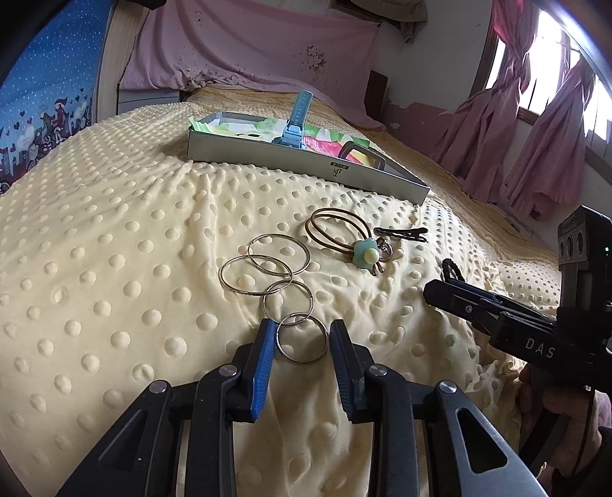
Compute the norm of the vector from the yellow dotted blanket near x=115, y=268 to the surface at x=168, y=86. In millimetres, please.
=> 1400
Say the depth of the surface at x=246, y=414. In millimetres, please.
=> 61
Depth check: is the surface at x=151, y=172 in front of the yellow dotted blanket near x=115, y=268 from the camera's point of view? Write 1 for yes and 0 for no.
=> 0
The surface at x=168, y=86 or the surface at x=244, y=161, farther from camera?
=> surface at x=168, y=86
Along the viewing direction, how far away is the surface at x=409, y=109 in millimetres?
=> 1318
